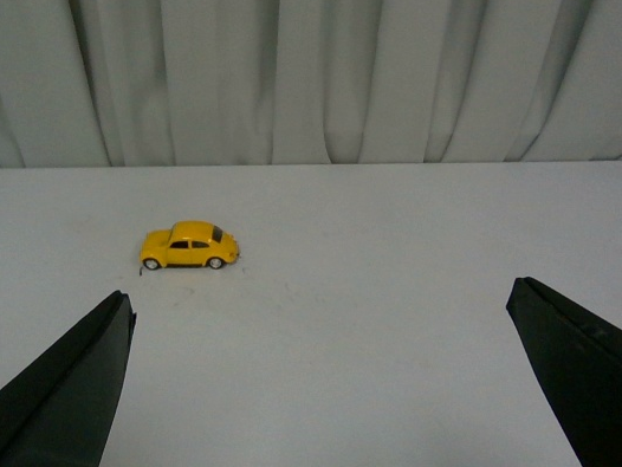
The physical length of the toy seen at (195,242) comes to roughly 9.7 centimetres.
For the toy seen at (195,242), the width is 4.6 centimetres.
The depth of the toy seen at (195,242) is 47.0 centimetres.
